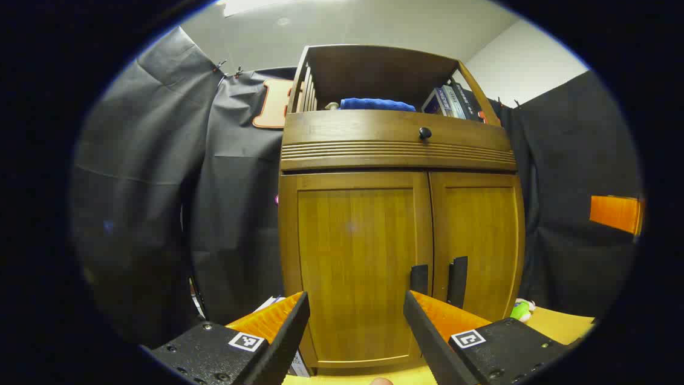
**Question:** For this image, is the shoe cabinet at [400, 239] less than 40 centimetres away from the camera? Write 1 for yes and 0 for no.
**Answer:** 1

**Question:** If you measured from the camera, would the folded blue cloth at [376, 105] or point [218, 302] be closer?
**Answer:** The folded blue cloth at [376, 105] is nearer the lens.

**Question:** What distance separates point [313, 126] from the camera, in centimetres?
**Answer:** It's roughly 35.3 centimetres from the lens.

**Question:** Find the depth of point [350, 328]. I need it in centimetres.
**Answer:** Maybe 27.5 centimetres.

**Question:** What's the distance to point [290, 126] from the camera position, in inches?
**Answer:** Point [290, 126] sits about 13.9 inches away.

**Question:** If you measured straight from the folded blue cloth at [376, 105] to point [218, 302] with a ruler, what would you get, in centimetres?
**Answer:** Straight line: 83.2 centimetres.

